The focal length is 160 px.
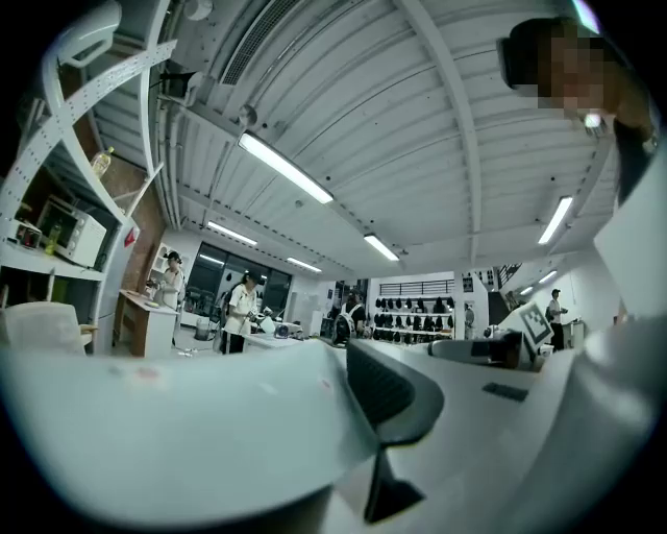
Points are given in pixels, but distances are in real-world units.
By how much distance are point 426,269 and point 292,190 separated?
4004 millimetres

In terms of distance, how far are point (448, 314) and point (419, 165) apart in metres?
3.090

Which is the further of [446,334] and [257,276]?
[446,334]

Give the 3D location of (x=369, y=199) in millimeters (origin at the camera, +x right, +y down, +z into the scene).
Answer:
(561, -1025, 2318)

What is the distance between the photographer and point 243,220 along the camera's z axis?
3.186 m

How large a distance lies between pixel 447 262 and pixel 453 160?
3.159 metres

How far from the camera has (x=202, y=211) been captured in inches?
119.47

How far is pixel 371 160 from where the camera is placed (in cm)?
165.8

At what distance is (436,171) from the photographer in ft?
5.178

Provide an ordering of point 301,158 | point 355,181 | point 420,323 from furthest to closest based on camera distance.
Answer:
point 420,323, point 355,181, point 301,158

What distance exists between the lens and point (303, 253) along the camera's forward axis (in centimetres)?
438.1

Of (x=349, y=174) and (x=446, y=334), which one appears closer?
(x=349, y=174)

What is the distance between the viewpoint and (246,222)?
3236 millimetres

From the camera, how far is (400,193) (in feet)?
6.789

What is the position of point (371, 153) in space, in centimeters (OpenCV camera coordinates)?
(44.2, -129.9, 158.1)

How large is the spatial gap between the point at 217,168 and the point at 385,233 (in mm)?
3275

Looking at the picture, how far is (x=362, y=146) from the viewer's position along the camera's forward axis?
150.8 cm

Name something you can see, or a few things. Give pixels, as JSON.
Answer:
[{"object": "cloth", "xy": [176, 417]}]
